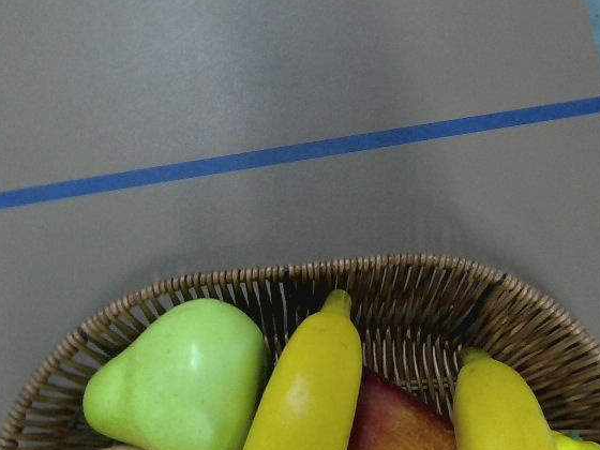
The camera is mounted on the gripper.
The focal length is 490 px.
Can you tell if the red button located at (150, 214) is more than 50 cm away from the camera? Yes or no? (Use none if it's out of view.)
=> none
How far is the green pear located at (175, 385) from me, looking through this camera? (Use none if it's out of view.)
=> It's 20.0 cm away.
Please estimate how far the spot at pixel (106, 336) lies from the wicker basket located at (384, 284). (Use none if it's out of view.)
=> Best guess: 14.0 cm.
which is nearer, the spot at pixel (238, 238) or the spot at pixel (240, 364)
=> The spot at pixel (240, 364) is the nearer one.
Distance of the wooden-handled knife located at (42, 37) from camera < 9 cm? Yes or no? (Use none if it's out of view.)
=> none
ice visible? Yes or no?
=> no
